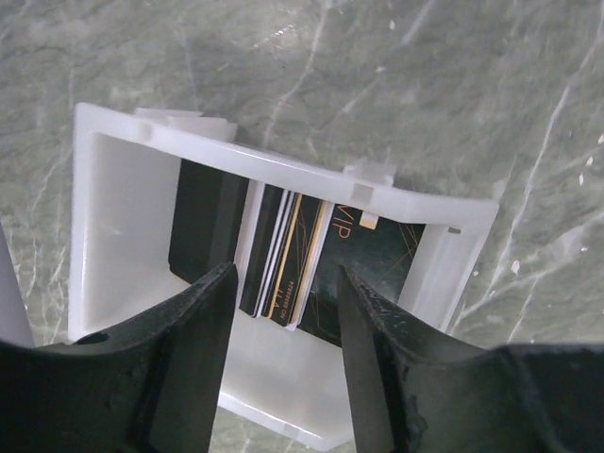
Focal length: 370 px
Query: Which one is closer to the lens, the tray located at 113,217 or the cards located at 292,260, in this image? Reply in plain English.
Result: Checking the tray located at 113,217 against the cards located at 292,260, the one with less depth is the tray.
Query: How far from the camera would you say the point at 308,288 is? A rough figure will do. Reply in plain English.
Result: The z-distance from the camera to the point at 308,288 is 213 millimeters.
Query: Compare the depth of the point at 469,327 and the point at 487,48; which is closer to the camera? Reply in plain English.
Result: Between the point at 469,327 and the point at 487,48, the one more in the foreground is the point at 487,48.
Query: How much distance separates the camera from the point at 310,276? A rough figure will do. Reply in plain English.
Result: The point at 310,276 sits 210 millimeters from the camera.
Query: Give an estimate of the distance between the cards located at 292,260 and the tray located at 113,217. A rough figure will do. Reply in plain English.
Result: The cards located at 292,260 and the tray located at 113,217 sit about 94 millimeters from each other.
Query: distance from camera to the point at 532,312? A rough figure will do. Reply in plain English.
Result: Seen from the camera, the point at 532,312 lies at a depth of 199 millimeters.
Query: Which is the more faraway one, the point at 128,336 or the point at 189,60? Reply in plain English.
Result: Looking at the point at 128,336 and the point at 189,60, the one further back is the point at 189,60.
